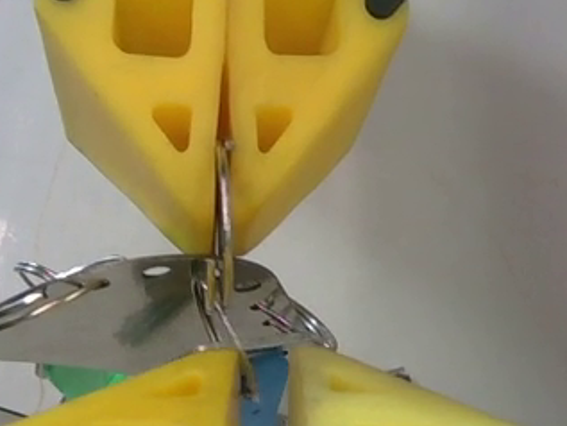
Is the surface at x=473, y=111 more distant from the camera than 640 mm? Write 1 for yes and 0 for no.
0
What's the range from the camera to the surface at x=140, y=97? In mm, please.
Its depth is about 88 mm.
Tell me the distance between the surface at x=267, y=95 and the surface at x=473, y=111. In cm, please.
approx 26.8 cm
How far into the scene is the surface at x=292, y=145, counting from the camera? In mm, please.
Somewhere near 91 mm.
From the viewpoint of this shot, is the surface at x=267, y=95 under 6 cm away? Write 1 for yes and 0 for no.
0
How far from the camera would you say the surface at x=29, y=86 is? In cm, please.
Close to 32.1 cm.
